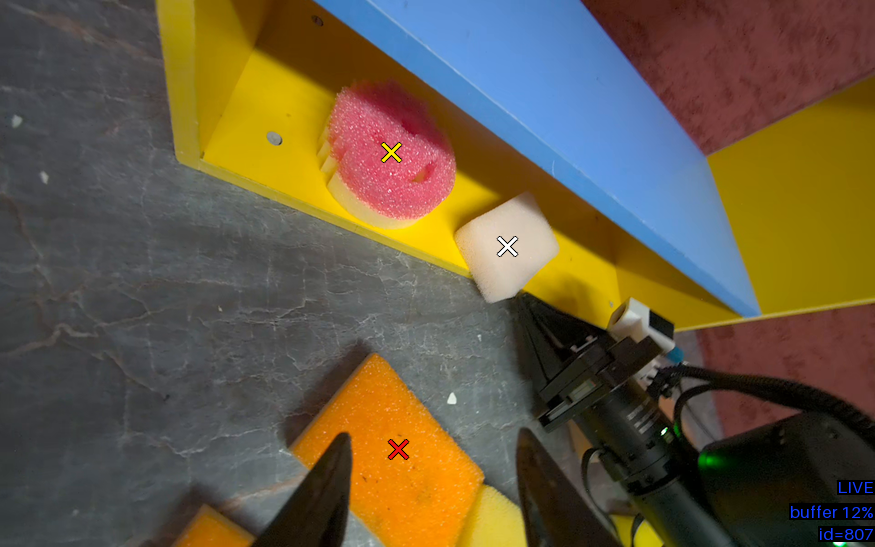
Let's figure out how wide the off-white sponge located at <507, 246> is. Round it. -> 0.07 m
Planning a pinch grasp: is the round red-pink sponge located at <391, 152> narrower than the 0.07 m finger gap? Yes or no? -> No
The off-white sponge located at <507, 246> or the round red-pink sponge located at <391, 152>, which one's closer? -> The round red-pink sponge
